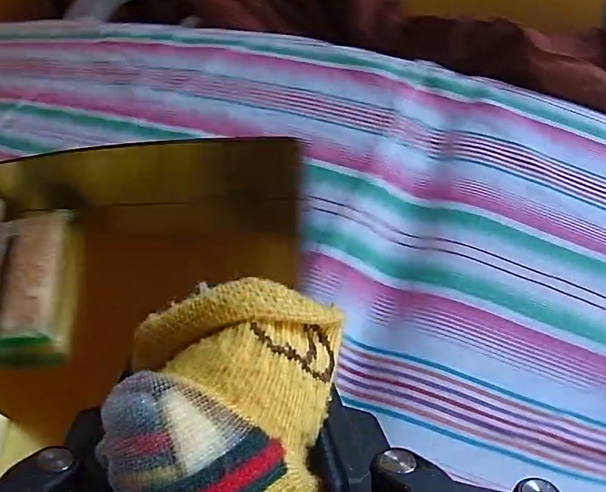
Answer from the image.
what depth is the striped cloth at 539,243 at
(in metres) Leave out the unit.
0.267
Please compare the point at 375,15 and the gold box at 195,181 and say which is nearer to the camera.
gold box at 195,181
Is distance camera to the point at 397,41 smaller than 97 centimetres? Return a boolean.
true
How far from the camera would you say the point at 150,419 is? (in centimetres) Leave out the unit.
6.9
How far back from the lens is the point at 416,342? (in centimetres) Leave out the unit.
23.6
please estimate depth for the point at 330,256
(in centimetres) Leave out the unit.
26.8
